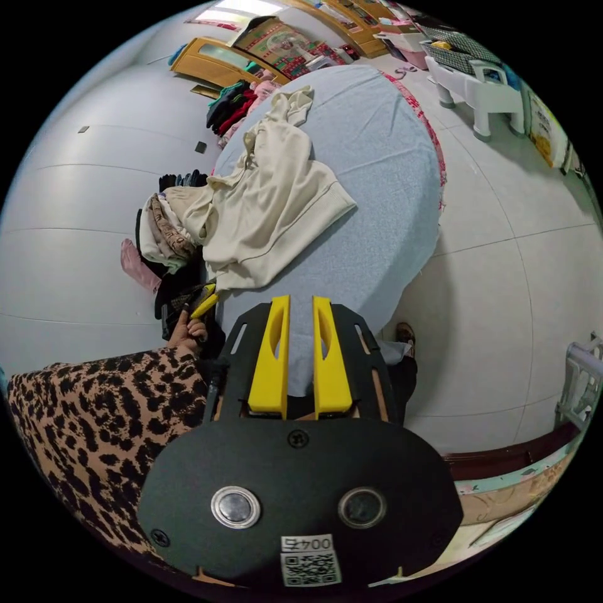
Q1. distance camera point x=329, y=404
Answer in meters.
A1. 0.060 m

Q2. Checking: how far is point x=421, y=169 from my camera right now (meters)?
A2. 0.166 m

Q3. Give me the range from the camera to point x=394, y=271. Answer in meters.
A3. 0.224 m

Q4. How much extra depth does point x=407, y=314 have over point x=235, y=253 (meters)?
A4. 0.469 m

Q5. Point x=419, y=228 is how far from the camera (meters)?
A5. 0.201 m

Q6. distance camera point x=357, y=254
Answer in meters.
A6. 0.249 m

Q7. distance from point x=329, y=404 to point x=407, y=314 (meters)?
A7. 1.078 m

